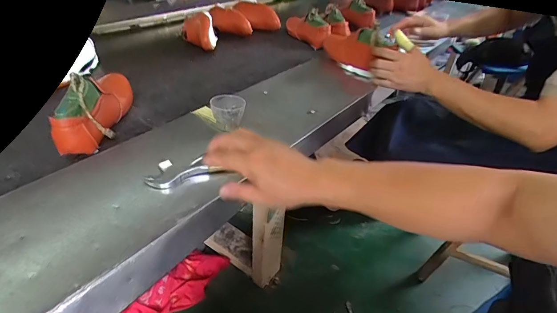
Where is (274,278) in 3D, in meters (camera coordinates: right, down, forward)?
(-0.013, 0.417, 1.128)

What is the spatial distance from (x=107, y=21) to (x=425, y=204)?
4.476 ft

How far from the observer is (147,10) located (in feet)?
4.24

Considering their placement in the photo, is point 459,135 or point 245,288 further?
point 245,288

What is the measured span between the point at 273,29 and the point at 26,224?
1.05 metres

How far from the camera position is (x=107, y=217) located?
0.43m

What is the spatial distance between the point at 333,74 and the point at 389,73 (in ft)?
0.52

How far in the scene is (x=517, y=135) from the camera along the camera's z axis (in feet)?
2.30

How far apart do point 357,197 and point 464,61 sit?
4.078ft

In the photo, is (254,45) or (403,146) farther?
(254,45)

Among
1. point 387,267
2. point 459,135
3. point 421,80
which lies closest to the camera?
point 421,80

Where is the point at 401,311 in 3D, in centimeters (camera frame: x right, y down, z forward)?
(40.4, 51.1, 108.7)

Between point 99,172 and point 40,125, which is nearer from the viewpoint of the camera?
point 99,172

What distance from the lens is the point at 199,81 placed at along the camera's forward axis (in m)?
0.86

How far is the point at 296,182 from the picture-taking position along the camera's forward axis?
0.38m

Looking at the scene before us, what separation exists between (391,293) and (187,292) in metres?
0.69

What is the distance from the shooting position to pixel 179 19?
4.331 feet

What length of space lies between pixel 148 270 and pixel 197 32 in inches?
33.28

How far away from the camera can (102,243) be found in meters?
0.40

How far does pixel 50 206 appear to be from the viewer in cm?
44.4

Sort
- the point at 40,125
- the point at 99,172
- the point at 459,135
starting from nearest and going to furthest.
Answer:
the point at 99,172 → the point at 40,125 → the point at 459,135

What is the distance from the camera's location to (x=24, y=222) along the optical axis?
418 mm

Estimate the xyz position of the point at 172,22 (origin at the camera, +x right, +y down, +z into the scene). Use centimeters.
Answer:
(-41.1, -52.1, 128.0)
